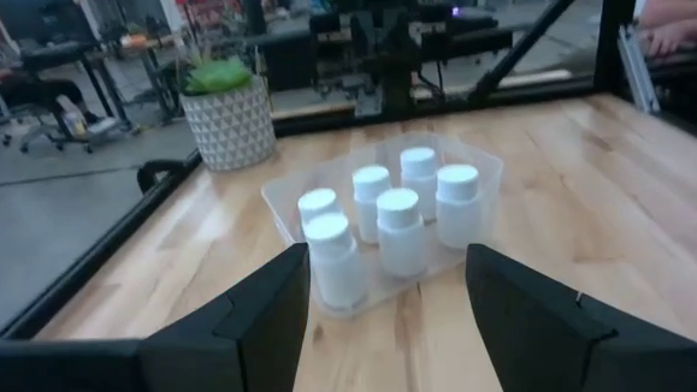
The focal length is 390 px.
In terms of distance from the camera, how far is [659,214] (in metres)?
0.386

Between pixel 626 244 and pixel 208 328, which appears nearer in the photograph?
pixel 208 328

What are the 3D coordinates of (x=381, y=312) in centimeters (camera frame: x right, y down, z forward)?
(2.9, 10.2, 34.3)

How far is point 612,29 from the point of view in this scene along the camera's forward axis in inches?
25.40

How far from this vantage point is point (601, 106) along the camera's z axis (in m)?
0.647

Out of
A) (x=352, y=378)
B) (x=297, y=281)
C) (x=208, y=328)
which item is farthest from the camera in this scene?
(x=352, y=378)

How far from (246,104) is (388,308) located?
0.434 metres

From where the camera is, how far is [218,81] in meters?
0.614

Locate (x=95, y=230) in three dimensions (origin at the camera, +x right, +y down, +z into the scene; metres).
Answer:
(-1.436, 0.196, 2.218)

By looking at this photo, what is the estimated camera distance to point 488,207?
367 mm

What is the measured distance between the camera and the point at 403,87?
27.89 inches

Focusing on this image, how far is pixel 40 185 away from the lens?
3022 millimetres

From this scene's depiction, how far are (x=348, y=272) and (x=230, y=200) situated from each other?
314mm

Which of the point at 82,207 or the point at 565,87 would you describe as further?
the point at 82,207

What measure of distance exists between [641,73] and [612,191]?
327 millimetres

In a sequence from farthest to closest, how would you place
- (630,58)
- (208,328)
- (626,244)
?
1. (630,58)
2. (626,244)
3. (208,328)

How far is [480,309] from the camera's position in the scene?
95 millimetres

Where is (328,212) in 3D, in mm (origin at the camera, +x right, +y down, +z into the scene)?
(-18, 14, 344)

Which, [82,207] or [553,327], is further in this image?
[82,207]

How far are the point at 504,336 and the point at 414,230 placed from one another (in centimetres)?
25.4

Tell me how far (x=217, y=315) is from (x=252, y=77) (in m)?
0.634

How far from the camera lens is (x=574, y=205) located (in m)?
0.424

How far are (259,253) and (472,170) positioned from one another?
0.252 m
